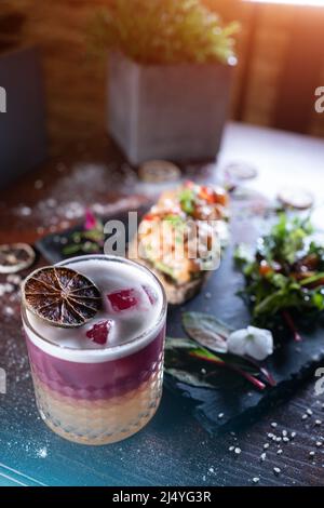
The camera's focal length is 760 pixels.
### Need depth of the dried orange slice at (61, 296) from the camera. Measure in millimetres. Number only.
451

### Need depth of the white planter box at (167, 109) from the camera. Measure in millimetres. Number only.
791

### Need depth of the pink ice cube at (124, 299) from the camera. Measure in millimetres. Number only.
460

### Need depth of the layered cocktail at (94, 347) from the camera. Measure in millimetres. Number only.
433

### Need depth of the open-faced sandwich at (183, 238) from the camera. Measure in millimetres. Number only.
608

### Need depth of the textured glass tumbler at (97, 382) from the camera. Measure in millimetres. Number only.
442

